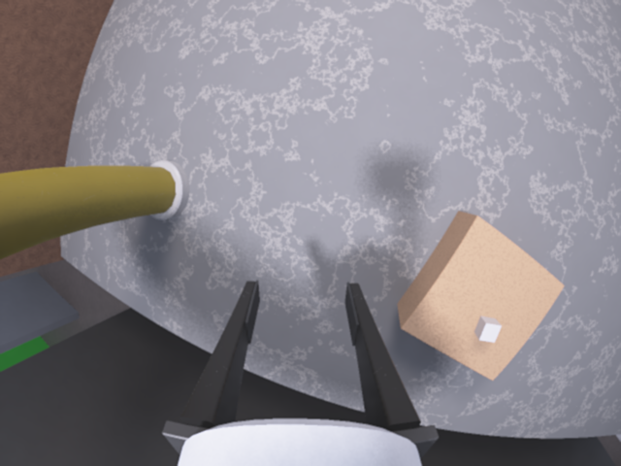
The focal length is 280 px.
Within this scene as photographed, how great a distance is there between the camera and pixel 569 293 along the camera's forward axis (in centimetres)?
27.8

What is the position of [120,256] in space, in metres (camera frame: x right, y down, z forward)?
(-0.353, 0.044, 0.444)

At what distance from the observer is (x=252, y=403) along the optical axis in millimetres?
637

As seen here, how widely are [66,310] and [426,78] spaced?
239.4 centimetres

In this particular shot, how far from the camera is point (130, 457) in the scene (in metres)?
0.355

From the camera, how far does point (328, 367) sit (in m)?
0.376

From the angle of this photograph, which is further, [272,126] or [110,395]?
[110,395]

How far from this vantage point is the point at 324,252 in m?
0.353

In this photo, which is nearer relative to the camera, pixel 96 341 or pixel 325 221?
pixel 325 221

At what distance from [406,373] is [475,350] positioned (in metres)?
0.126

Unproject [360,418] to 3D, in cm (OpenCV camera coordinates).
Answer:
(13.9, 51.7, 66.4)

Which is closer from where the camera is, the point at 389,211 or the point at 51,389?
the point at 389,211

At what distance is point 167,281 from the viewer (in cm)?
42.2

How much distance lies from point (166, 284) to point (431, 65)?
0.506 m

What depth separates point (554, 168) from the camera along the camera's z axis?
0.872 feet

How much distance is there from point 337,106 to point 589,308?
47.7 cm

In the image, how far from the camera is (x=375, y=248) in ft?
1.108

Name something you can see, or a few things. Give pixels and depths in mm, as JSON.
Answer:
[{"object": "box", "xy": [473, 290], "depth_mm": 249}, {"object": "block", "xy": [487, 329], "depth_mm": 232}]
